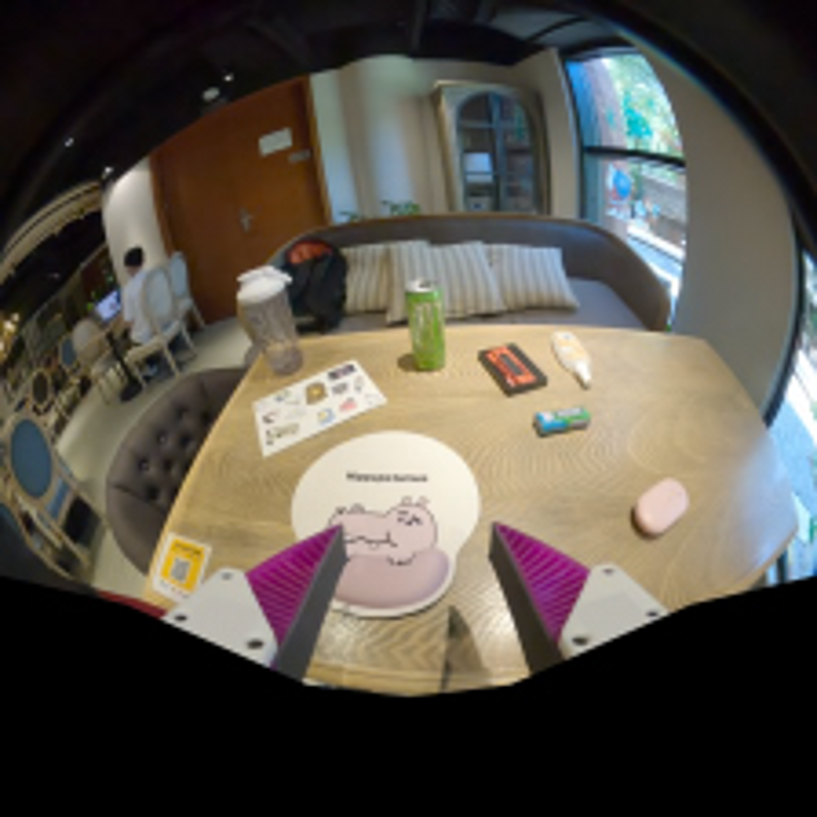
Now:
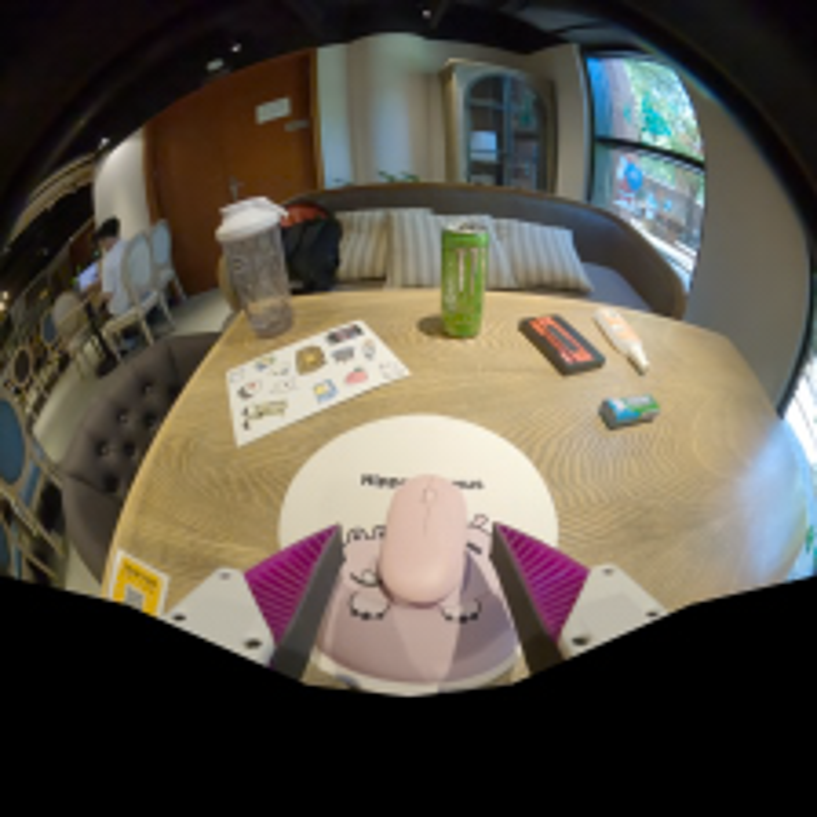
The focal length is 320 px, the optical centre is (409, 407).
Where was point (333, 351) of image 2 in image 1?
[332, 386]
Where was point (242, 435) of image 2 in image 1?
[267, 449]
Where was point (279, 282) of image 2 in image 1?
[289, 332]
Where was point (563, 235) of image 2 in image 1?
[552, 254]
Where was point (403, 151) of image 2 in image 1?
[402, 177]
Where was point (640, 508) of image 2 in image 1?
[557, 498]
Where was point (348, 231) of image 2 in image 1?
[353, 266]
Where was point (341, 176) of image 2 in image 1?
[346, 208]
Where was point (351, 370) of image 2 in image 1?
[345, 400]
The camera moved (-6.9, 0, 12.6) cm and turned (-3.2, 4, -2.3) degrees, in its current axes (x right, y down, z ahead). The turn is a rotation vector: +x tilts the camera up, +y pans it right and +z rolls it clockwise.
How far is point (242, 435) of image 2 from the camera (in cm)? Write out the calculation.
In image 1: (267, 449)
Lens distortion: too large to triangulate
Depth ≈ 31.4 cm
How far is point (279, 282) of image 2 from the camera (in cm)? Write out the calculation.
In image 1: (289, 332)
Lens distortion: too large to triangulate
Depth ≈ 40.9 cm
